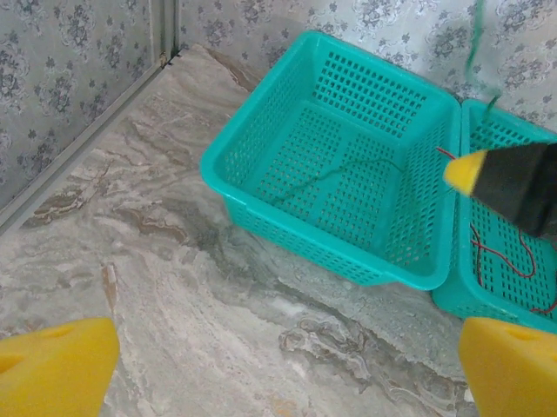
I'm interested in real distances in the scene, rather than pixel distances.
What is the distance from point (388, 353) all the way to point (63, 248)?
36.7 centimetres

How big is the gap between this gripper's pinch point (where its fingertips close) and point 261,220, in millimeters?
264

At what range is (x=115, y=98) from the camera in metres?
0.54

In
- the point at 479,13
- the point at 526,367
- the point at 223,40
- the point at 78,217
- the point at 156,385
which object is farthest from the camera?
the point at 223,40

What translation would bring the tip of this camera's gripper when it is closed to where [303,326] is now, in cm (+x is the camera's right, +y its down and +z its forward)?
(2.1, 9.3, 27.8)

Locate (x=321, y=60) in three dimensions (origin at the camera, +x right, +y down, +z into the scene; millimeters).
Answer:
(61, -233, 533)

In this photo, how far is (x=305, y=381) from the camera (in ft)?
1.12

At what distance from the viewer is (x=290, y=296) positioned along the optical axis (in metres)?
0.39

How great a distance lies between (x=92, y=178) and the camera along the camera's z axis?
0.41m

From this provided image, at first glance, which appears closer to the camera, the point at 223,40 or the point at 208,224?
the point at 208,224

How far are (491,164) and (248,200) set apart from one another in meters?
0.20

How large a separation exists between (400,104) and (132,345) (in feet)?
1.61

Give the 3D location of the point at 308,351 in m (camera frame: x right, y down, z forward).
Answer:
(0.027, 0.150, 0.357)

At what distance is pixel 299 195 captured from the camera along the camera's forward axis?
465mm

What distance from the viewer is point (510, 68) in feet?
1.60

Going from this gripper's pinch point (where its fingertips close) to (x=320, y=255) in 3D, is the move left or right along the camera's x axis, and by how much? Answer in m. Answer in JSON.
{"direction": "right", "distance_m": 0.040}

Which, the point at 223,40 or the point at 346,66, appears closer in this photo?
the point at 346,66

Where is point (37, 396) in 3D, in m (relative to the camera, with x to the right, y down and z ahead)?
(-0.048, 0.037, 0.067)

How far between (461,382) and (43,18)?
0.60 metres

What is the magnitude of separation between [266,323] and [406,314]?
0.17 m

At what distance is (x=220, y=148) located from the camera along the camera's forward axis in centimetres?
34.1

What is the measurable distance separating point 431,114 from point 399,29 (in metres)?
0.13

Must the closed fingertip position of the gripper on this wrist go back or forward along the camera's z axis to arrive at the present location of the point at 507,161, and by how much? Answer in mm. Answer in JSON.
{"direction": "forward", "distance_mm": 145}

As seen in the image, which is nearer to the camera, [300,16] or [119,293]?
[119,293]

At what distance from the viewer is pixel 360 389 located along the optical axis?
34.9cm

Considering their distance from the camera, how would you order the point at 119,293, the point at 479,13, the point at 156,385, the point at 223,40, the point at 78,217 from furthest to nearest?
1. the point at 223,40
2. the point at 479,13
3. the point at 78,217
4. the point at 119,293
5. the point at 156,385

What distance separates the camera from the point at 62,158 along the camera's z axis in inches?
16.88
